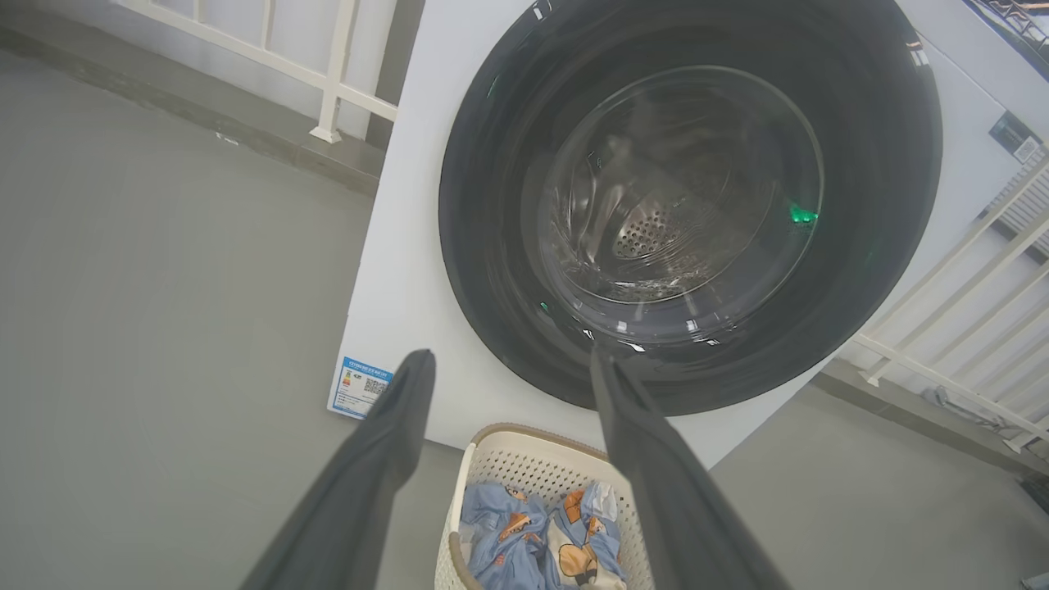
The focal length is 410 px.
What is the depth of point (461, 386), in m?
0.554
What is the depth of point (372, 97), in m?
1.141
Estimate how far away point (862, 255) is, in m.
0.414
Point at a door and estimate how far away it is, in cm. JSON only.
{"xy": [492, 247], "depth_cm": 42.0}
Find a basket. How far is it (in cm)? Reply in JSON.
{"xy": [524, 447], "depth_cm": 57.8}
